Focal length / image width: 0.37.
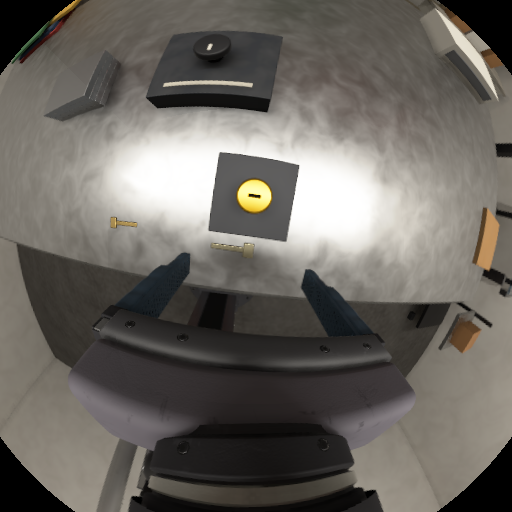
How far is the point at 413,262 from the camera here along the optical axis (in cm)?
34.6

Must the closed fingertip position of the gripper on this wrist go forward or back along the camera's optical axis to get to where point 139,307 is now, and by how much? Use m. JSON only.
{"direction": "back", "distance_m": 0.116}

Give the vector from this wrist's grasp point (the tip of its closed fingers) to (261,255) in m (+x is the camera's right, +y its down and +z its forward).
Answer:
(0.019, -0.018, 0.116)

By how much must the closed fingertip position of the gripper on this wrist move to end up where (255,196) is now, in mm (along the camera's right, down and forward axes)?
(9, -99, 43)

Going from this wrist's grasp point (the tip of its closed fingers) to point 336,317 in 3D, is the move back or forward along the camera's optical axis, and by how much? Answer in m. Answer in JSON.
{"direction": "back", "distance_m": 0.082}

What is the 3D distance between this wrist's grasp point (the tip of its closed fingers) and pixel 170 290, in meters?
0.09

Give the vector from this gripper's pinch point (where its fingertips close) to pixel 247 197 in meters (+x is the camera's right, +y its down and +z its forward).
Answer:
(-0.002, -0.098, 0.045)

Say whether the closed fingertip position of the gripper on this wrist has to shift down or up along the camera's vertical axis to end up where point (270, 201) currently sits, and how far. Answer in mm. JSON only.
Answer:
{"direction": "up", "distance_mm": 93}

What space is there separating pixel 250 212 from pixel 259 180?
0.154ft

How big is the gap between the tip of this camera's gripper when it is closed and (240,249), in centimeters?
11.2

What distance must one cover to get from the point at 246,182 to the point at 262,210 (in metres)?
0.04

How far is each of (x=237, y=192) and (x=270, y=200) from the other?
4.7cm

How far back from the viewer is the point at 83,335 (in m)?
1.40

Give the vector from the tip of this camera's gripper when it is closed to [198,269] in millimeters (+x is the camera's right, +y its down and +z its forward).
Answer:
(-93, 7, 119)

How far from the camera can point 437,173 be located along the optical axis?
282mm

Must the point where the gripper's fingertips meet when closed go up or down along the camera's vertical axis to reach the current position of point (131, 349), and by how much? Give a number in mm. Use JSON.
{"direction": "down", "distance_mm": 16}

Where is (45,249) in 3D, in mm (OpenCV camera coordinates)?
(-592, -18, 290)

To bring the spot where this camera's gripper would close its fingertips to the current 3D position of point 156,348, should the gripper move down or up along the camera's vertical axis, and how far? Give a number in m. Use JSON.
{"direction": "down", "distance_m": 0.016}

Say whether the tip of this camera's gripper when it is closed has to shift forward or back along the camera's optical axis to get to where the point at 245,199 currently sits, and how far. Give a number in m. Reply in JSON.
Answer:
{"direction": "forward", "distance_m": 0.046}

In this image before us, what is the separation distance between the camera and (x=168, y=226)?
0.987 ft
